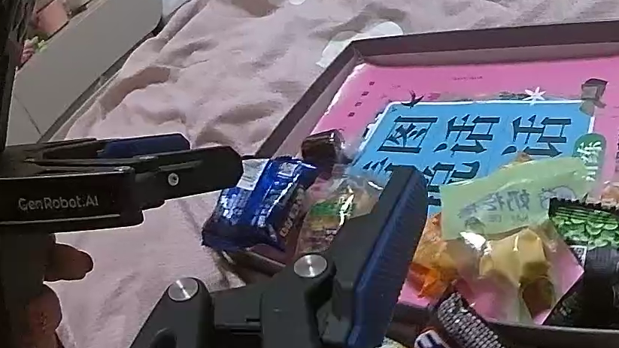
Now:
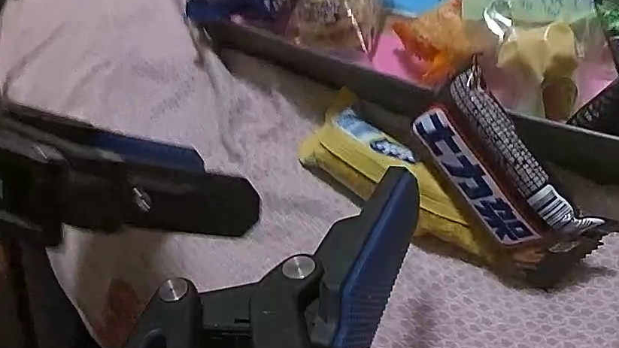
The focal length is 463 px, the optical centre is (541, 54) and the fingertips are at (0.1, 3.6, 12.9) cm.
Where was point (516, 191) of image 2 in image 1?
out of view
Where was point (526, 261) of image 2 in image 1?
out of view
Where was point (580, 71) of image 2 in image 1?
[554, 265]
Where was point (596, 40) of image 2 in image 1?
[562, 238]
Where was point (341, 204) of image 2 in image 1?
out of view
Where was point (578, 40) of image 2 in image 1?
[548, 239]
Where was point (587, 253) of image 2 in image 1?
out of view
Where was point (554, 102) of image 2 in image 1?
[537, 295]
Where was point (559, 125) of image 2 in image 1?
[537, 325]
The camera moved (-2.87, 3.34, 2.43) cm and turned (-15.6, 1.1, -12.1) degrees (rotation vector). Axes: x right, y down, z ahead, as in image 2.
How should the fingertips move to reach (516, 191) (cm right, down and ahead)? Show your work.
In image 1: out of view, so can't triangulate
Depth by eye: about 13.8 cm
Right of the camera = (x - centre x) * depth / focal length = (516 - 541) * 13.8 / 463 = -0.7 cm
Down from the camera = (y - centre y) * depth / focal length = (191 - 54) * 13.8 / 463 = 4.1 cm
Offset = (right, down, depth) - fingertips = (-0.7, 4.1, 13.8) - (0.1, 3.6, 12.9) = (-0.8, 0.5, 0.9) cm
Between the fingers? maybe
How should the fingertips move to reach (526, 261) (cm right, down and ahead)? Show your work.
In image 1: out of view, so can't triangulate
Depth by eye: about 14.6 cm
Right of the camera: about -0.5 cm
Down from the camera: about 7.1 cm
Offset = (right, down, depth) - fingertips = (-0.5, 7.1, 14.6) - (0.1, 3.6, 12.9) = (-0.6, 3.5, 1.7) cm
Between the fingers? no
